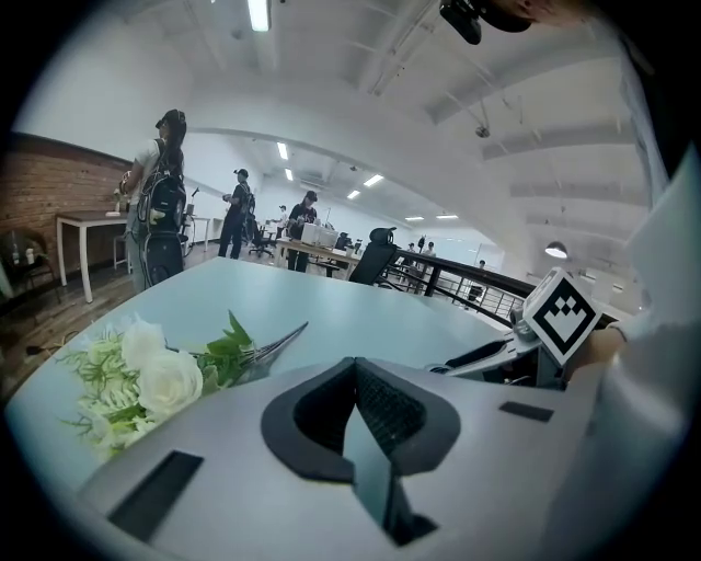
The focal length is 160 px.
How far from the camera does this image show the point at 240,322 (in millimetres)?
241

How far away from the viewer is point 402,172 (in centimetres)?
232.0

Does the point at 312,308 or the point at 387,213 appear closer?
the point at 312,308

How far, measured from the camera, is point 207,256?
270.0 centimetres

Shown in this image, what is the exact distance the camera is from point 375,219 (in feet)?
17.64

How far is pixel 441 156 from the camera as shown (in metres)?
2.39

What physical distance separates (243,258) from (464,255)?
241.45 inches

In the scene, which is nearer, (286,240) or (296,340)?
(296,340)

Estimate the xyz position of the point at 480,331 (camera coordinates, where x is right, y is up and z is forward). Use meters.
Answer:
(0.504, -0.208, 0.535)

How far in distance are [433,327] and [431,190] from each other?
9.518 feet

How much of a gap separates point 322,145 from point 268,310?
253.4 centimetres

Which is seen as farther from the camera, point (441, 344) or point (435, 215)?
point (435, 215)

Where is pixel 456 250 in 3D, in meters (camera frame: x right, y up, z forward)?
(3.365, 0.904, 4.762)

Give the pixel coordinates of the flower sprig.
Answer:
(152, 378)

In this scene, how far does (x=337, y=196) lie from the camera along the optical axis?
513.4 centimetres

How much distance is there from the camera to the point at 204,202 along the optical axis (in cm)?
284.6

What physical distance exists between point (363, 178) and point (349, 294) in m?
5.38

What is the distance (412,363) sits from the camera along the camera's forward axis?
26.9cm
